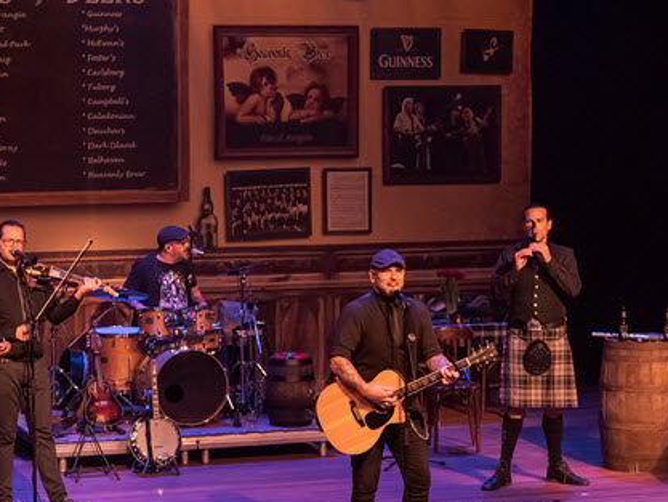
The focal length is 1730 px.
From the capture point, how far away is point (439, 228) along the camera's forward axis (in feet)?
48.3

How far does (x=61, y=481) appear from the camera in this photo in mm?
10615

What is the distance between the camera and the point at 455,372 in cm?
878

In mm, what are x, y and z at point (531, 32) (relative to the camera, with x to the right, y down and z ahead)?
(1706, -1887, 14920)

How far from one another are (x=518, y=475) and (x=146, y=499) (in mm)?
2550

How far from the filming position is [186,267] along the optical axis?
12933 millimetres

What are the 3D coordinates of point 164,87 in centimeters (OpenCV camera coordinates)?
(-137, -132, 1402)

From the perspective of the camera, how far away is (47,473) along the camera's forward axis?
34.9 feet

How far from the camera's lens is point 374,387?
898cm

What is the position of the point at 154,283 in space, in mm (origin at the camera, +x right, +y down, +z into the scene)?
(-1322, 237, 12775)

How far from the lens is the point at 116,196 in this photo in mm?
13931

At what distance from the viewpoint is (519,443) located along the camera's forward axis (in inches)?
511

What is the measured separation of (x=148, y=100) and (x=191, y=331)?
8.16ft

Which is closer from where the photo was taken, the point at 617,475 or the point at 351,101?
the point at 617,475

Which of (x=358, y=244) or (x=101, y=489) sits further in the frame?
(x=358, y=244)

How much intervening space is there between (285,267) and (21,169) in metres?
2.32

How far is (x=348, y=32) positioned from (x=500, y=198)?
1960 mm

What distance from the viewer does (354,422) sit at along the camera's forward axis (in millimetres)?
9046

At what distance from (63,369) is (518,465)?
3363mm

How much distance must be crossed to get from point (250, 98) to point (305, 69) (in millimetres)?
523

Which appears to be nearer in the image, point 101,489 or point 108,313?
point 101,489
